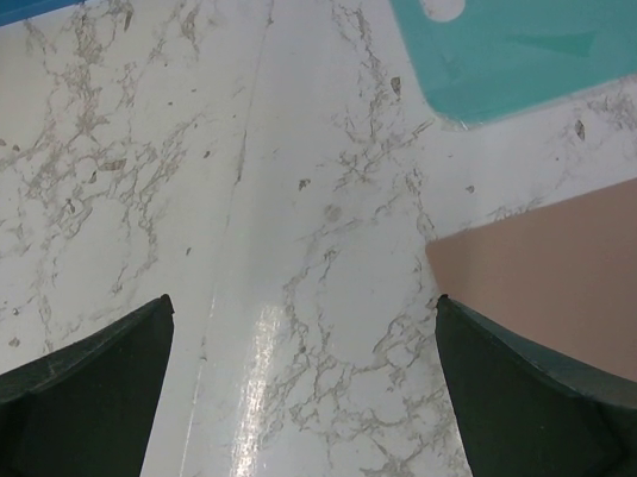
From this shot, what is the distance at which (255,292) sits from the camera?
0.341 m

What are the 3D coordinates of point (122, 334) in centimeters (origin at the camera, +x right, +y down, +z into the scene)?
(-4.7, 2.3, 11.0)

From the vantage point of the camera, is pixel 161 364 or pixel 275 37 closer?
pixel 161 364

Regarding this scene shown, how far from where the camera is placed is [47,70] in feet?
1.390

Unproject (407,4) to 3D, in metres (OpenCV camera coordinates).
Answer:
(0.068, -0.180, 0.359)

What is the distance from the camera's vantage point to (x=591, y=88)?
31.7 centimetres

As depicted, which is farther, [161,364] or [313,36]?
[313,36]

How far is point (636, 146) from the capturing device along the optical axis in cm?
30.5

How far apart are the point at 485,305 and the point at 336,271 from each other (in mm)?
102

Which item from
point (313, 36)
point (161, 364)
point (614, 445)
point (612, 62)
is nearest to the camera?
point (614, 445)

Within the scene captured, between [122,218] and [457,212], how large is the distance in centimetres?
26.2

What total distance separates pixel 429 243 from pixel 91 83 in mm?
325

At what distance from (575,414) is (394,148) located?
11.15 inches

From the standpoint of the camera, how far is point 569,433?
0.074 meters

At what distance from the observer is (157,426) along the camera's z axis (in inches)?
13.30

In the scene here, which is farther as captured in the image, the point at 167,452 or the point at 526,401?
the point at 167,452

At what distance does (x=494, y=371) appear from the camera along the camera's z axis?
0.337ft

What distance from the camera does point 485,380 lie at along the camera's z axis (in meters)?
0.108

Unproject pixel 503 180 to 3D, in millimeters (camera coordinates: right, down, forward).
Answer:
(125, -40, 318)

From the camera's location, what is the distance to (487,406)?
0.107 metres

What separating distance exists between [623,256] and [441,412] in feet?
0.494

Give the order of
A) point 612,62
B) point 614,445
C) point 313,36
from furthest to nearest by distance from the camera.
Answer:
point 313,36 > point 612,62 > point 614,445

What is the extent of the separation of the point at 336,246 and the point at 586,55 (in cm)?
21.6
